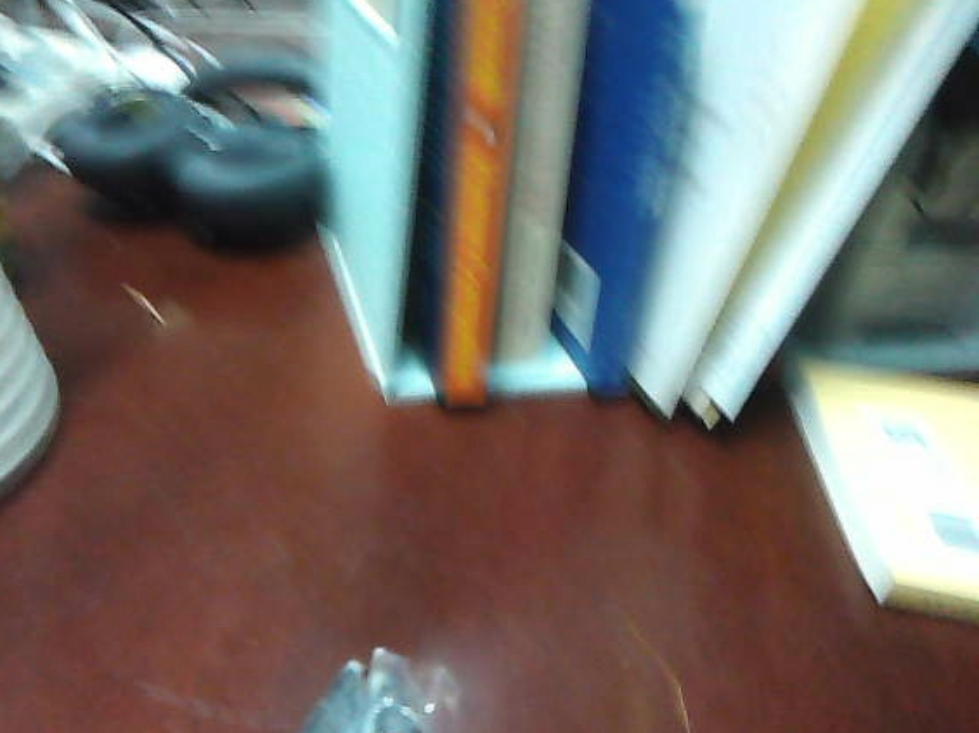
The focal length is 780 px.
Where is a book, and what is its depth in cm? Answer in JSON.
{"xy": [557, 18], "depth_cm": 27.2}
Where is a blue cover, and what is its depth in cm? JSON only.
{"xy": [629, 108], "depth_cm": 30.2}
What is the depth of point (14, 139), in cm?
52.8
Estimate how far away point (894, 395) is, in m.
0.37
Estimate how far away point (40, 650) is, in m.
0.23
